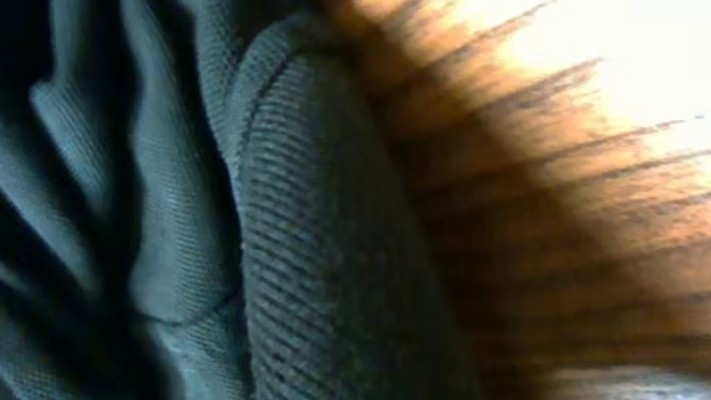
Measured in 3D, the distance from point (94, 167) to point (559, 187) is 8 cm.
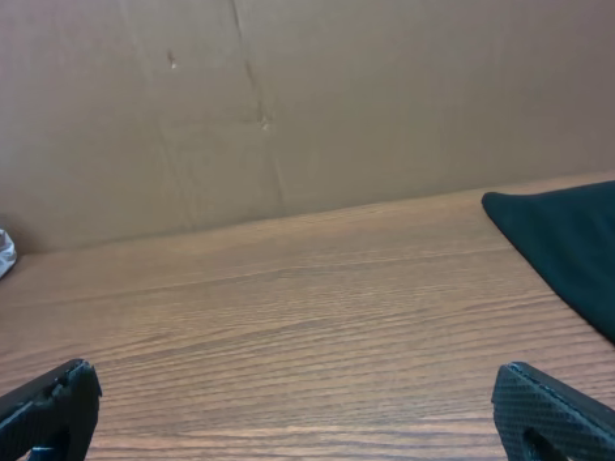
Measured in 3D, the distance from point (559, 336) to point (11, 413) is 37 cm.
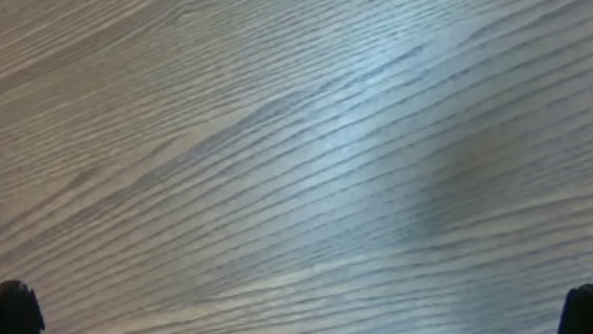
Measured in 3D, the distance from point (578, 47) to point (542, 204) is 10 cm.
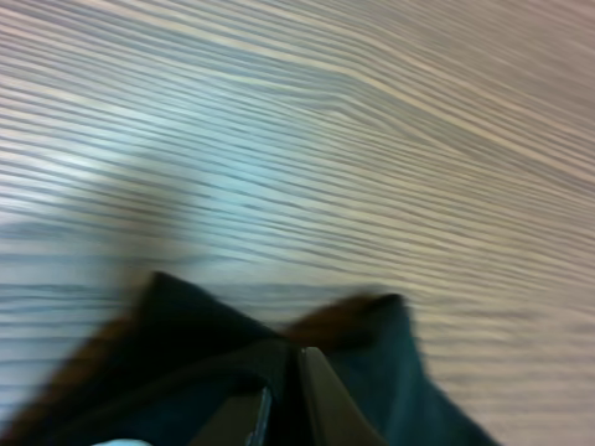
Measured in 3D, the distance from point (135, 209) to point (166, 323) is 5 cm.
